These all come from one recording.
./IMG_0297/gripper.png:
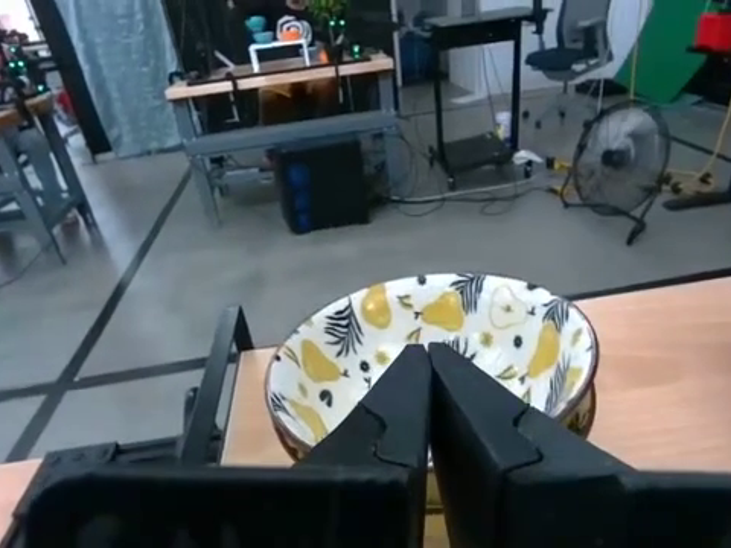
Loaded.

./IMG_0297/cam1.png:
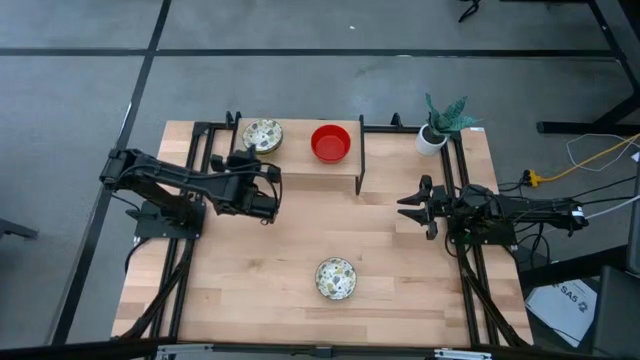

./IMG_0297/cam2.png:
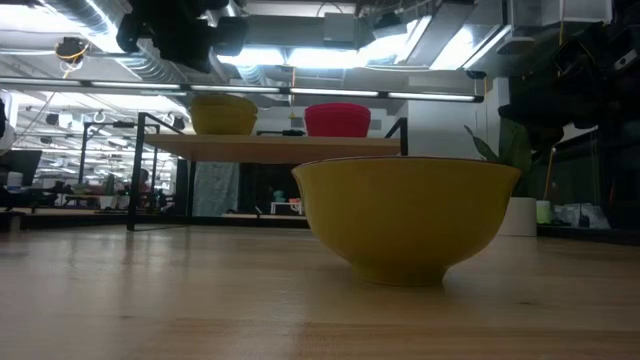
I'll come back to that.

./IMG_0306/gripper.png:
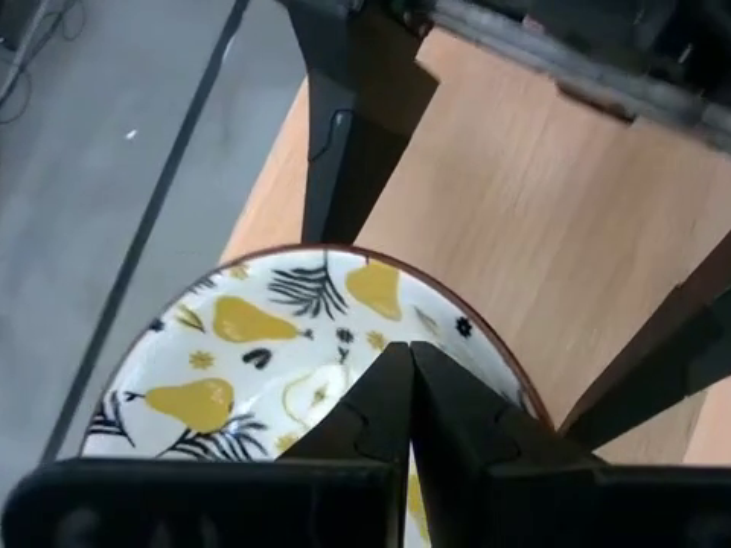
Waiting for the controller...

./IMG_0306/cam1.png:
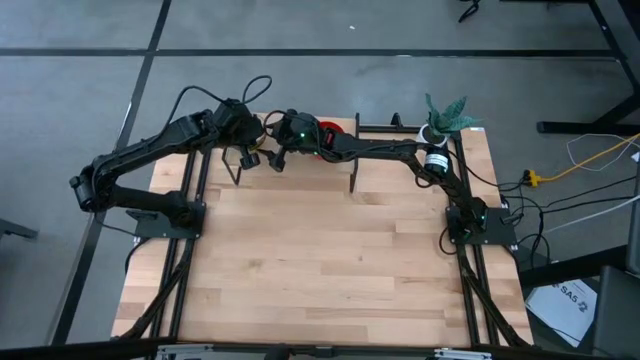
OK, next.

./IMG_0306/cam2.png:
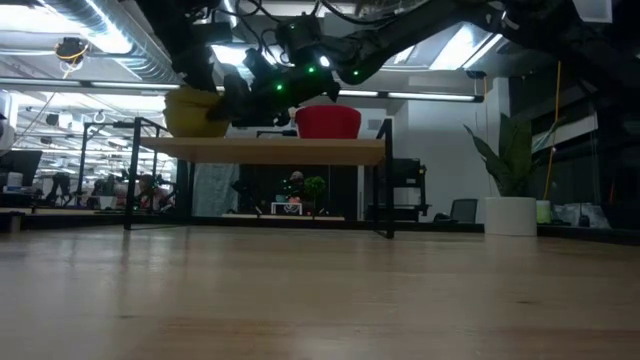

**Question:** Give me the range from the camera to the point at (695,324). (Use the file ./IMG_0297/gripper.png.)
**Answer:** The distance from the camera to the point at (695,324) comes out to 0.9 feet.

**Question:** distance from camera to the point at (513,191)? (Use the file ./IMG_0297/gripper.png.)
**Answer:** The point at (513,191) is at a depth of 9.7 feet.

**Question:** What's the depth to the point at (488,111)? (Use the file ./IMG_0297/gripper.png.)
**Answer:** The z-distance from the camera to the point at (488,111) is 12.4 feet.

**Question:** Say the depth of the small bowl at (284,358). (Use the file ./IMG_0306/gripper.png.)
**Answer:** The distance from the camera to the small bowl at (284,358) comes out to 0.5 feet.

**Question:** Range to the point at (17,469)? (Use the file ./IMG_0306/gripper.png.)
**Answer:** The point at (17,469) has a depth from the camera of 5.1 feet.

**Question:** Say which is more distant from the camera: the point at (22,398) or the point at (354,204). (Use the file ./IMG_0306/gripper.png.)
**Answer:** Ranking the point at (22,398) and the point at (354,204) by depth, the farther comes out as the point at (22,398).

